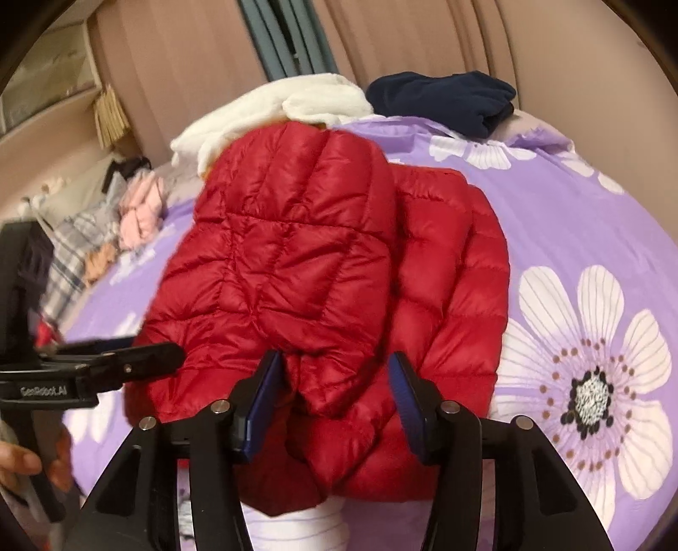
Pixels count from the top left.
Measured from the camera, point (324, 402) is 4.3 inches away.
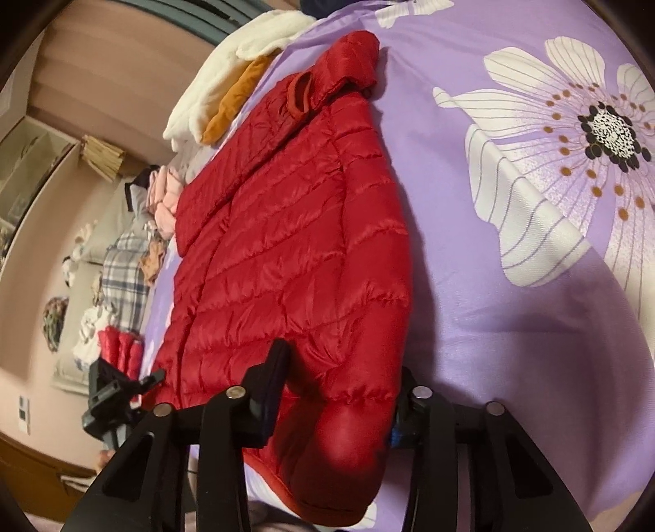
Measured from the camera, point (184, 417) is 2.6 inches away.
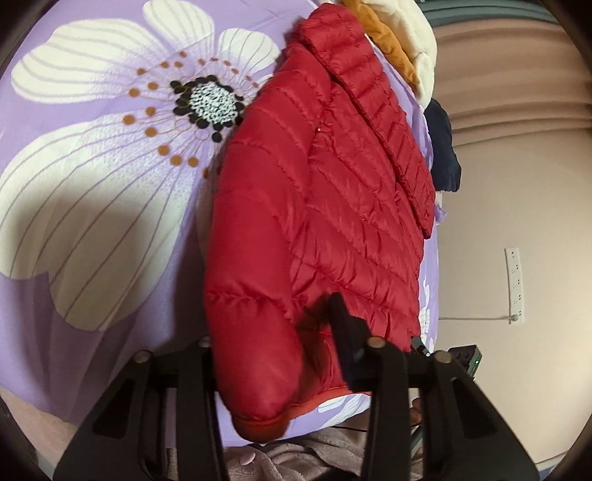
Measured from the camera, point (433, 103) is 22.4 inches away.
